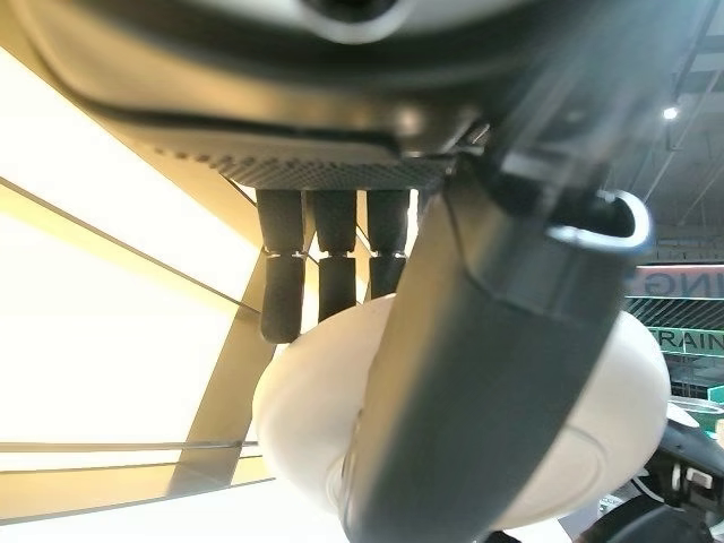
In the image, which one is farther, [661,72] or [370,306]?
[370,306]

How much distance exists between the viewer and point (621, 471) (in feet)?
0.372

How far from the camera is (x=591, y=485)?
0.389ft

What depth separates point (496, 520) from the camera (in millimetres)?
81

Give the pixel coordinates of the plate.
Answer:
(634, 385)

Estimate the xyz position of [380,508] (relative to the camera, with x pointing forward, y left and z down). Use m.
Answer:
(0.078, -0.001, 0.050)

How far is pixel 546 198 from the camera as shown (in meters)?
0.057

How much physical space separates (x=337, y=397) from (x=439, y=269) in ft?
0.164

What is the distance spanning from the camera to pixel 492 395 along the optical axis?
62 millimetres

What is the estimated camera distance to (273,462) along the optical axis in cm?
10.4

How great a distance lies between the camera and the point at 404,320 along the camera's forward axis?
71mm

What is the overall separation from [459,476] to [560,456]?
0.051 metres

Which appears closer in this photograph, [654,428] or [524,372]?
[524,372]

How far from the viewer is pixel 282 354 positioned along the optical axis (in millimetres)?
104

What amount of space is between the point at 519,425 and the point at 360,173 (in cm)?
6.0

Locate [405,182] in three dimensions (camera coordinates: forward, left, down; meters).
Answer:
(0.078, -0.006, -0.023)

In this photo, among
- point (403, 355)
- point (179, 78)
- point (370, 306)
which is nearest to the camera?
point (179, 78)

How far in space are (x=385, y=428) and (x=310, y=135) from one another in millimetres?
59
